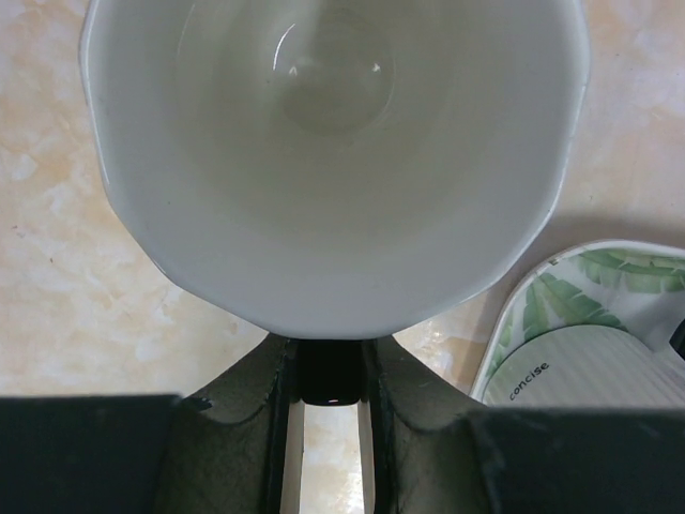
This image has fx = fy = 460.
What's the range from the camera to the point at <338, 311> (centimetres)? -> 8.5 cm
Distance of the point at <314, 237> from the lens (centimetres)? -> 9.1 cm
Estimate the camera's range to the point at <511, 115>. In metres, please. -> 0.084 m
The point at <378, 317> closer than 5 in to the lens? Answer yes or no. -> Yes
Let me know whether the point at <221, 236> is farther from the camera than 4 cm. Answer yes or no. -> Yes
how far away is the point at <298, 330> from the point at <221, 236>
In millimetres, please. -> 22 mm
